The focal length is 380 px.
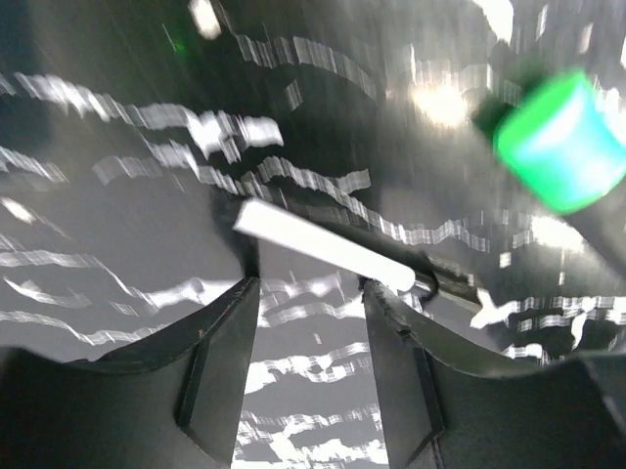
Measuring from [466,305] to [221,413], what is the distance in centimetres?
11.3

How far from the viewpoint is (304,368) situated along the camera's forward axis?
0.187 meters

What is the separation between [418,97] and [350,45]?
25 mm

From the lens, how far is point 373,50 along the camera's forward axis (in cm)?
10.2

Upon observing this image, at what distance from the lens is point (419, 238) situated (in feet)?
0.463

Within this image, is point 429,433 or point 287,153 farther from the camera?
point 287,153

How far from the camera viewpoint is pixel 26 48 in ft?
0.319

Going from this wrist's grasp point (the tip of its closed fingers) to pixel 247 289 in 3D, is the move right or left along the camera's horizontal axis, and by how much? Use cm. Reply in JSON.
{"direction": "left", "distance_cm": 2.1}

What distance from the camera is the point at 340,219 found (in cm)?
13.4

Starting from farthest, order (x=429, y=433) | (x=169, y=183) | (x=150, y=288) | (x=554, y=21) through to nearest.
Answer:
1. (x=150, y=288)
2. (x=169, y=183)
3. (x=554, y=21)
4. (x=429, y=433)

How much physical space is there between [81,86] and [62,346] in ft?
0.397

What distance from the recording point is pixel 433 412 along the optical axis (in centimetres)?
6.8

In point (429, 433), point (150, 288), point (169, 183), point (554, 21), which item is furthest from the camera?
point (150, 288)

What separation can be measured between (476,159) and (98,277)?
14.3 centimetres

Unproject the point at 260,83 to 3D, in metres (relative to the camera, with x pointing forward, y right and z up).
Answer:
(0.105, -0.015, 0.043)

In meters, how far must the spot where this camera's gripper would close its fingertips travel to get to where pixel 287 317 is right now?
0.022

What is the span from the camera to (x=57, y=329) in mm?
161

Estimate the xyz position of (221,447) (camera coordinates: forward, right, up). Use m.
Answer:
(0.099, -0.024, -0.055)

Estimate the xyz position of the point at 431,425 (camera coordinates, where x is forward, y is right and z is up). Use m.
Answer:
(0.069, 0.021, -0.034)

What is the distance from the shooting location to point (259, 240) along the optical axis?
0.453ft

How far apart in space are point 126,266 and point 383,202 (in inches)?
3.84

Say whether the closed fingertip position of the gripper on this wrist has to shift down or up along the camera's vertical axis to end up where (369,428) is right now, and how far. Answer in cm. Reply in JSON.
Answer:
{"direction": "down", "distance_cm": 9.4}

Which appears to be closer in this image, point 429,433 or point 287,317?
point 429,433

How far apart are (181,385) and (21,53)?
96mm

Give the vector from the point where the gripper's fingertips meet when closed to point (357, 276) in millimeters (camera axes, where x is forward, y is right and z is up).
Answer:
(2, 19, 4)

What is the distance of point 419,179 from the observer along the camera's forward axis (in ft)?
0.413

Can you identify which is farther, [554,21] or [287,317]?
[287,317]
